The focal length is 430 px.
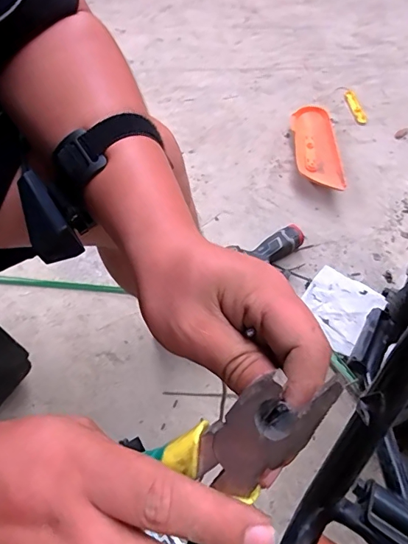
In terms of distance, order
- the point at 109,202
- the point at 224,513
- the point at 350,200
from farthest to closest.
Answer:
1. the point at 350,200
2. the point at 109,202
3. the point at 224,513

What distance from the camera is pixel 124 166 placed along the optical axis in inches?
11.00

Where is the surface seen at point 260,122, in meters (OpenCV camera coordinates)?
(0.175, -0.462, 1.324)

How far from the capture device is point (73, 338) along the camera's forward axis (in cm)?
89.5

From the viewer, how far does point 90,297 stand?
93.2 centimetres

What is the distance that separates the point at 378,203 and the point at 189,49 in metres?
0.897

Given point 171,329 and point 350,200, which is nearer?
point 171,329

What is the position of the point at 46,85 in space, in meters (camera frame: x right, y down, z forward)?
(-0.113, -0.133, 0.305)

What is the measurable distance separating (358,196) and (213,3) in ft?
3.654

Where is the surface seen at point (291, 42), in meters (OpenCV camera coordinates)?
(0.320, -0.841, 1.566)

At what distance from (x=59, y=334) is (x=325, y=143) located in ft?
2.831

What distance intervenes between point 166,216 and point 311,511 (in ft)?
1.129

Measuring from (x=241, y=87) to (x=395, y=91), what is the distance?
20.33 inches

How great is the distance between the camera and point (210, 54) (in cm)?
150.7

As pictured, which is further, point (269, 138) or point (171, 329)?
point (269, 138)

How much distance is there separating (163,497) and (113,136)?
0.221 m

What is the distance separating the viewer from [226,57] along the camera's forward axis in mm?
1486

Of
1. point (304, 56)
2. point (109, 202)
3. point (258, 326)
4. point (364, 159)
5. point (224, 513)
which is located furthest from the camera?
point (304, 56)

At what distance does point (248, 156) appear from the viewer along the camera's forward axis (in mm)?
1220

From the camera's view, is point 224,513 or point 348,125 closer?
point 224,513

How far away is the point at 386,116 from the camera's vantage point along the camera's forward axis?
4.440 feet

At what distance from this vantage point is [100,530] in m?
0.166

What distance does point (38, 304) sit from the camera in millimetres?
927
